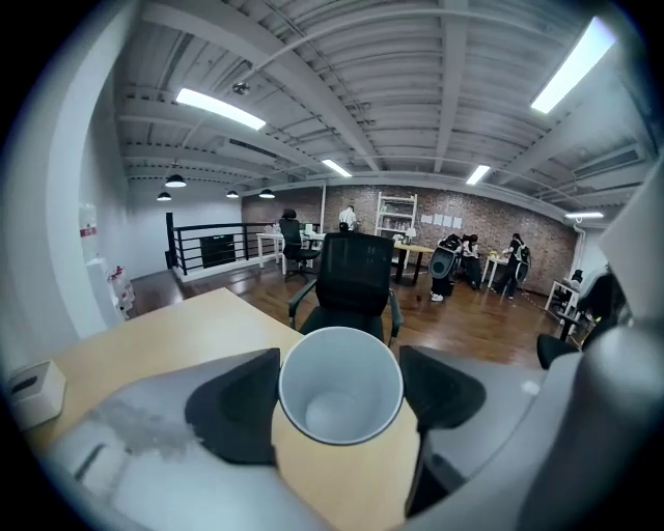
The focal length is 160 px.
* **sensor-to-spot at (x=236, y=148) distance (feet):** 7.9
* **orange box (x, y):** No orange box visible
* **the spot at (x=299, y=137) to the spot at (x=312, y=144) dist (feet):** 1.2
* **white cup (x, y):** (x=341, y=387)
